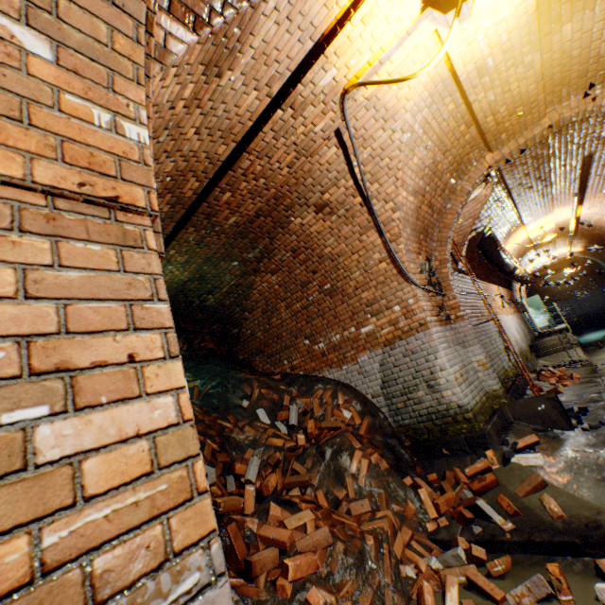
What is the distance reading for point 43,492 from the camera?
0.60 m

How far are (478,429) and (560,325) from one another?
720 inches

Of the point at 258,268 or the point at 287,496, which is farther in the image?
the point at 258,268

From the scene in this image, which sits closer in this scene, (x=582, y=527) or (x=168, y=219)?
(x=582, y=527)

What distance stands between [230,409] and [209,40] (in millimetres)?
4622

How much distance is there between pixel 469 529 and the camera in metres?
3.17

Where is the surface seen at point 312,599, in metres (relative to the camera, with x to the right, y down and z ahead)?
(0.07, 2.20, 2.23)

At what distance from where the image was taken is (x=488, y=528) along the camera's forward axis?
307 centimetres

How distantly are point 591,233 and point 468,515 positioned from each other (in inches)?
593

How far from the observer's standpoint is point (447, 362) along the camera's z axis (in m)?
4.60

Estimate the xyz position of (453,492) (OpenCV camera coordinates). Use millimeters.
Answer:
(1854, 2342, 3719)

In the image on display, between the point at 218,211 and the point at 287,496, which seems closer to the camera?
the point at 287,496

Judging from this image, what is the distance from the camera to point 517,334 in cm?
1133

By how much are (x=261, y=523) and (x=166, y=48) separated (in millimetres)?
3821

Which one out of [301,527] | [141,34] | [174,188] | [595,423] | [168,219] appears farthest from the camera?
[595,423]

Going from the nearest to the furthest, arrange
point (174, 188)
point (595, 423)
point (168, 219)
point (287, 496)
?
1. point (287, 496)
2. point (174, 188)
3. point (168, 219)
4. point (595, 423)

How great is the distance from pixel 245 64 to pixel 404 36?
1.57 meters

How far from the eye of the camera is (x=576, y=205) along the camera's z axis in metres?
8.21

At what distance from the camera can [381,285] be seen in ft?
16.9

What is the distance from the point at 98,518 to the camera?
2.08 feet

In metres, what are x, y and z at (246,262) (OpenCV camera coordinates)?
(-1.07, -0.77, 5.77)

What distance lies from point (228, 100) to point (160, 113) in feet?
2.68

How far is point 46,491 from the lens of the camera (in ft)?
1.97
